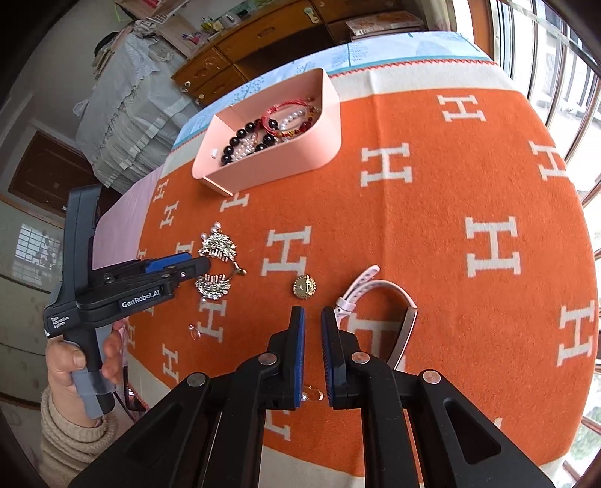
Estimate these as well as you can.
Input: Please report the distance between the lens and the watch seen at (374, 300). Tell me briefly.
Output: Estimated at 16.0 centimetres.
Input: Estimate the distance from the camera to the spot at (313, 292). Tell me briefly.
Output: It's about 18.1 centimetres away.
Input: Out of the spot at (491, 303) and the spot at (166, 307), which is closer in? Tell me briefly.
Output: Closer: the spot at (491, 303)
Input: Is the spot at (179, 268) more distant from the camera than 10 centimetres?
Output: Yes.
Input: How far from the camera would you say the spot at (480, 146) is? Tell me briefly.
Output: Looks like 14.3 centimetres.
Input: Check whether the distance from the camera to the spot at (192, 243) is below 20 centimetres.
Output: No.
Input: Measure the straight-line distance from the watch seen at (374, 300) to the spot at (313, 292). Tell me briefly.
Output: approx 4.9 centimetres
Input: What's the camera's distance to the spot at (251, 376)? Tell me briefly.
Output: That's 6.6 centimetres.
